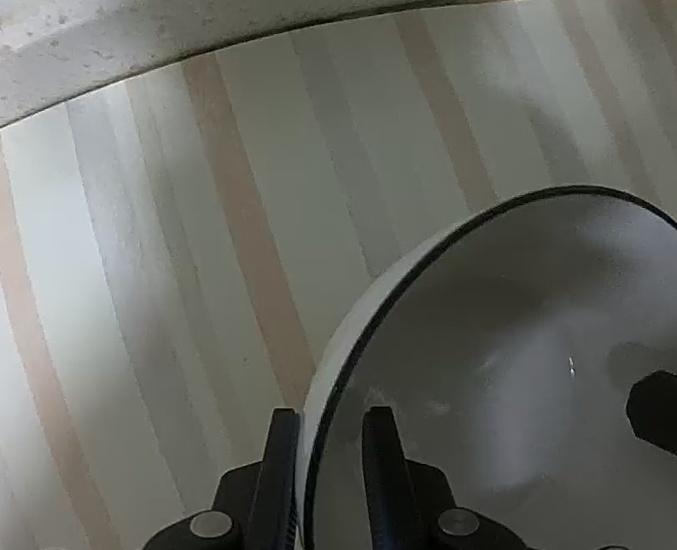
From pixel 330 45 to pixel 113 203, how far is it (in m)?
0.099

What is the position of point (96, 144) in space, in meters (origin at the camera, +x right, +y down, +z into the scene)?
(-0.085, -0.047, 0.168)

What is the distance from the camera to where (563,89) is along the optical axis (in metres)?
0.201

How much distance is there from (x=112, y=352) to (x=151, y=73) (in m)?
0.100

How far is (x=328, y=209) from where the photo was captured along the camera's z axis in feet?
0.586

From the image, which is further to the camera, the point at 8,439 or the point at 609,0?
the point at 609,0

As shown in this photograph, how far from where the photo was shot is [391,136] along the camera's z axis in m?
0.186

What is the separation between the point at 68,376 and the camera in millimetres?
159

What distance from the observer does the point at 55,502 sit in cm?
15.3

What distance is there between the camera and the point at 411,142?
0.187 metres

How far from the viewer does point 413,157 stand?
0.610 ft

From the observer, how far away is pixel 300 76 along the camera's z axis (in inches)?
7.20

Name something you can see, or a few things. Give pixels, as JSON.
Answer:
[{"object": "white bowl", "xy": [528, 373]}]

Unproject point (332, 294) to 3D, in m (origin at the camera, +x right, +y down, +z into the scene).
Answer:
(-0.002, 0.007, 0.176)

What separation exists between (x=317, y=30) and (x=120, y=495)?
18.4 cm

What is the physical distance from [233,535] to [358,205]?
0.128 metres
